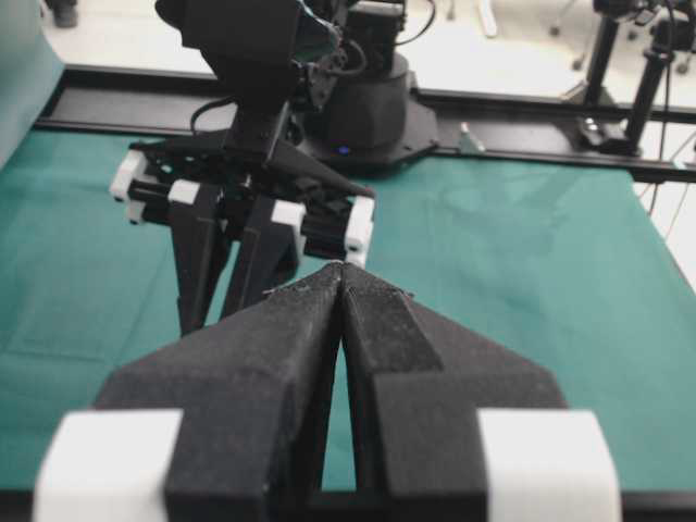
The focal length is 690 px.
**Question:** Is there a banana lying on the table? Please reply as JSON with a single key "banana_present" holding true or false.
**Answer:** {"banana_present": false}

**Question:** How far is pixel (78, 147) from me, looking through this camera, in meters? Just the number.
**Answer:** 0.735

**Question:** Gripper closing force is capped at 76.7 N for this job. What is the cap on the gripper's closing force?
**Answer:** 76.7 N

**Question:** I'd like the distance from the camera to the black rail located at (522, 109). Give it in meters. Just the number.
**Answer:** 0.882

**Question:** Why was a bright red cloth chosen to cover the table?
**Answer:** The covering is green, not red.

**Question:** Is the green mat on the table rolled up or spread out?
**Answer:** Spread out flat

